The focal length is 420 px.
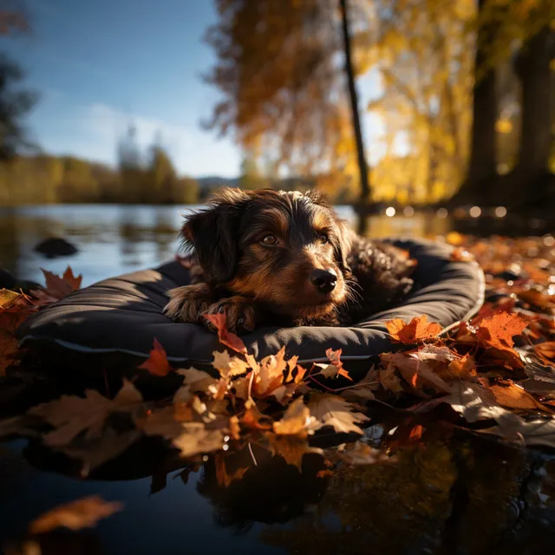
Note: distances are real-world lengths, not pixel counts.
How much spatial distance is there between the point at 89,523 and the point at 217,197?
95.5 inches

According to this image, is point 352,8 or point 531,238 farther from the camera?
point 352,8

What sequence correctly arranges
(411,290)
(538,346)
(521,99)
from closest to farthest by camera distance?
(538,346) → (411,290) → (521,99)

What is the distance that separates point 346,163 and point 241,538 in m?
23.3

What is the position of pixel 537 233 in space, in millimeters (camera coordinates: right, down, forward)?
(6695, -1129, 10875)

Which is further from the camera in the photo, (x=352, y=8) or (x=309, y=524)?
(x=352, y=8)

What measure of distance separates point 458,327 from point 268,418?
1627mm

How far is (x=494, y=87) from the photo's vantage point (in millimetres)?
16438

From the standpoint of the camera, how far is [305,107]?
20516 mm

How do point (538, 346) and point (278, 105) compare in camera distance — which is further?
point (278, 105)

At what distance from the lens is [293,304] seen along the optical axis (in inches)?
103

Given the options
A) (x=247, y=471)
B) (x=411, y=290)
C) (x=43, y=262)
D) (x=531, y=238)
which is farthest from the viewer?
(x=531, y=238)

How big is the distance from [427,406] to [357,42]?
835 inches

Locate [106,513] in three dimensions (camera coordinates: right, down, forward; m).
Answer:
(-0.55, 0.75, 1.35)

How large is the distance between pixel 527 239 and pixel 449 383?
28.4ft

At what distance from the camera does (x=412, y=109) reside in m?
28.7

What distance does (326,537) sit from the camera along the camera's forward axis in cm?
130

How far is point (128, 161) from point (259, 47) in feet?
112

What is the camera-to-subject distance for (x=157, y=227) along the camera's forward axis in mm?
14875

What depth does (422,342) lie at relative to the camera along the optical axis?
2.47 metres

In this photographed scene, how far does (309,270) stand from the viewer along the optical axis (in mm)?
2576

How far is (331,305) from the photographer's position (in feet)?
8.71

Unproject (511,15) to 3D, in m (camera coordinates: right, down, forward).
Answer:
(6.24, -7.01, 11.27)
